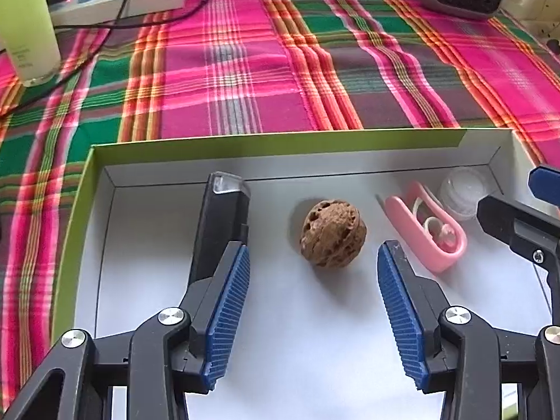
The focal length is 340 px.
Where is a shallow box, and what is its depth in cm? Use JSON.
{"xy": [258, 141], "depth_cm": 16.3}
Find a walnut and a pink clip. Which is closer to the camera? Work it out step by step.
Walnut: pixel (333, 233), depth ≈ 14.3 cm
Pink clip: pixel (430, 230), depth ≈ 16.5 cm
Depths: 14.3 < 16.5
Closer: walnut
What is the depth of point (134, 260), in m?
0.147
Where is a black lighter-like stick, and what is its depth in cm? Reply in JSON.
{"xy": [224, 219], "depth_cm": 14.1}
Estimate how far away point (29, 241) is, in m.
0.143
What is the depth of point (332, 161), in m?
0.182
